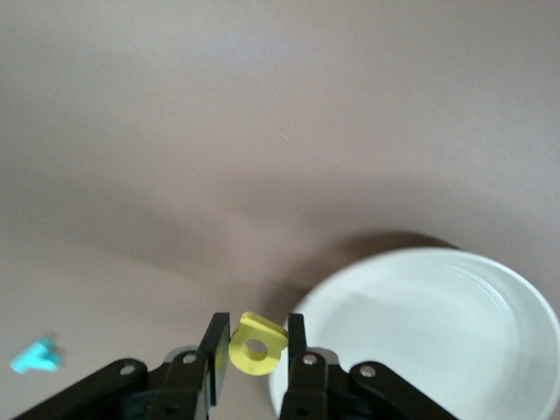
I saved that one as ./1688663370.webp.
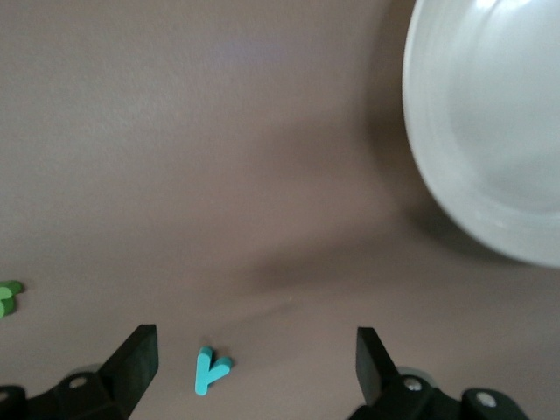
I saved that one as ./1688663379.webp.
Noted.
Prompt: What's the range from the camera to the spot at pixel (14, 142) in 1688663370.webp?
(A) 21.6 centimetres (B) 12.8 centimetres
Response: A

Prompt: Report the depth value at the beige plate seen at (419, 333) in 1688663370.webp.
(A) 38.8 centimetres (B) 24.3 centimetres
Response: B

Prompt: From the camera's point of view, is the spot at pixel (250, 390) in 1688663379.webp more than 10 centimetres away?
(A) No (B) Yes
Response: B

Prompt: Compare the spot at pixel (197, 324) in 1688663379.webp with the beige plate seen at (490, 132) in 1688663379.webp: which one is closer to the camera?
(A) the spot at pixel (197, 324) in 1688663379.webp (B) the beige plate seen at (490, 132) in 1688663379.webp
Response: B

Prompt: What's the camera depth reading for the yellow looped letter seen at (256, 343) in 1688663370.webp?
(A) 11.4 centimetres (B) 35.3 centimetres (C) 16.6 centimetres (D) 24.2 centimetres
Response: C

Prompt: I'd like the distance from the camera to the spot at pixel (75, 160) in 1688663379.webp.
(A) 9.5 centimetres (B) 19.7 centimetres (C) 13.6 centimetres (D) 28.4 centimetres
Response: B

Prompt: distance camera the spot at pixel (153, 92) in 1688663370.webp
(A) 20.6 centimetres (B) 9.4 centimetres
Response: A

